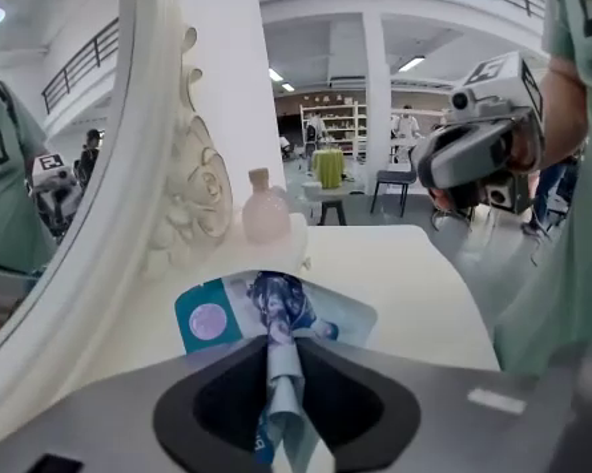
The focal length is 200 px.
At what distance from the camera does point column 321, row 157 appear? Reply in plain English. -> Measured from the camera, point column 321, row 157 is 347.2 cm away.
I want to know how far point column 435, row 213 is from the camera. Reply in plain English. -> The range from the camera to point column 435, row 213 is 222.1 cm.
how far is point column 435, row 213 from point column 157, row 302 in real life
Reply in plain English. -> The real-world distance between point column 157, row 302 and point column 435, row 213 is approximately 277.8 cm.
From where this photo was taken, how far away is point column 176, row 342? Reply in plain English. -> In camera coordinates, point column 176, row 342 has a depth of 16.7 cm.
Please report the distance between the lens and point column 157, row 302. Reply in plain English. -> From the viewpoint of this photo, point column 157, row 302 is 17.9 cm away.
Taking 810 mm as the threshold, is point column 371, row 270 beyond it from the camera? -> no
